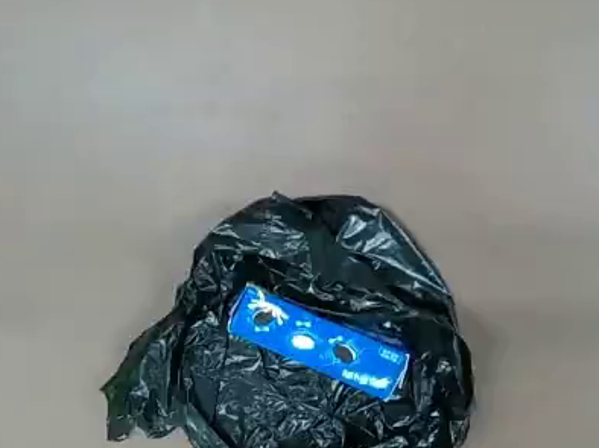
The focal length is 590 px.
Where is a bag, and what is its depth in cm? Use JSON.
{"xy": [307, 377], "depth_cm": 64.9}
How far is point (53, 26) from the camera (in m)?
0.581
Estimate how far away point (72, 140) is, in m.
0.604
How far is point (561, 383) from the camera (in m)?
0.654
